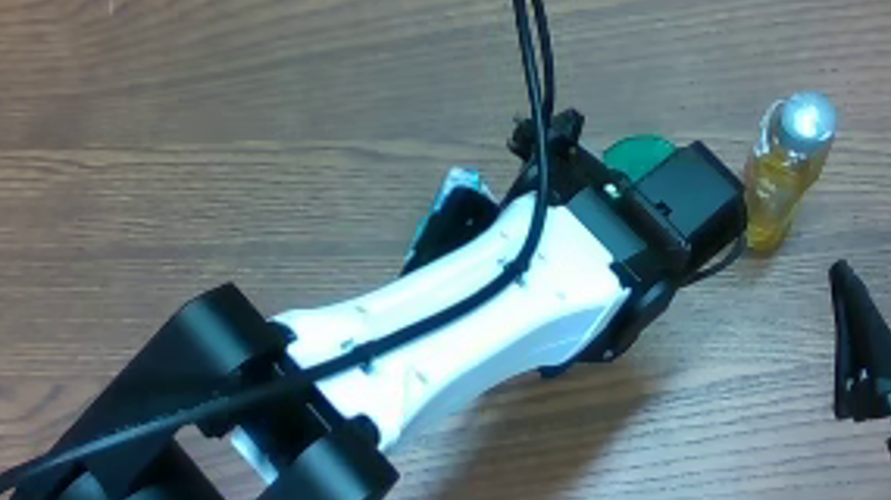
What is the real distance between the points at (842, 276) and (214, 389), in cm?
38.7
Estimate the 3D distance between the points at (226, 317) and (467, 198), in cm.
32.0
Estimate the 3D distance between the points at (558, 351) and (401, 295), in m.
0.102
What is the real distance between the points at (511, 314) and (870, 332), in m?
0.235
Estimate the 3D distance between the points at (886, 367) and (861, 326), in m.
0.029
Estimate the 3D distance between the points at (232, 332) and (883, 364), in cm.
35.3
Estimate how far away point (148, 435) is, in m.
0.472
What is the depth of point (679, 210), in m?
0.703
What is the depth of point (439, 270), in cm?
55.0
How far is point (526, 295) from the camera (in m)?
0.563
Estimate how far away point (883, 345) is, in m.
0.696
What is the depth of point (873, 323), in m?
0.705
